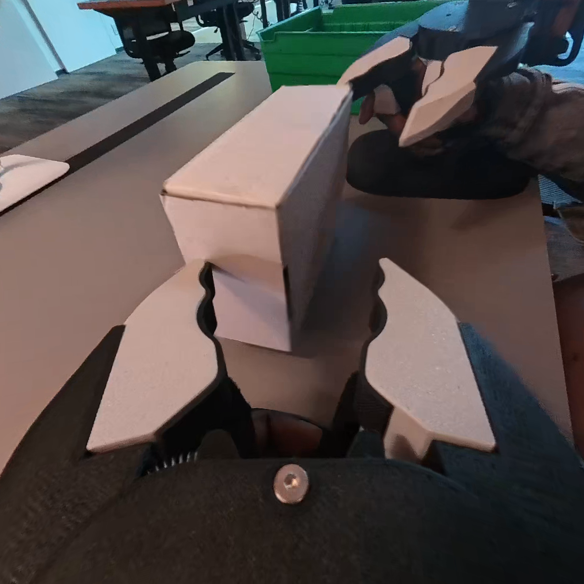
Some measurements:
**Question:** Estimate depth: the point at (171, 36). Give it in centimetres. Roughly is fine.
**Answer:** Looks like 240 cm.

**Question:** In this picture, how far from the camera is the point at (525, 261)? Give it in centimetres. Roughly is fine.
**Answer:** It's about 23 cm away.

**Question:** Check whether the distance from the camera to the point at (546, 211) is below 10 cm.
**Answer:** no

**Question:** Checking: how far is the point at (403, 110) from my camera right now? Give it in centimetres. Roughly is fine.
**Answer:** The camera is 26 cm from the point at (403, 110).

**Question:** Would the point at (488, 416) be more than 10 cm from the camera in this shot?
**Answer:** no

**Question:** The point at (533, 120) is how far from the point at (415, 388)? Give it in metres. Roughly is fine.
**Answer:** I get 0.33 m.

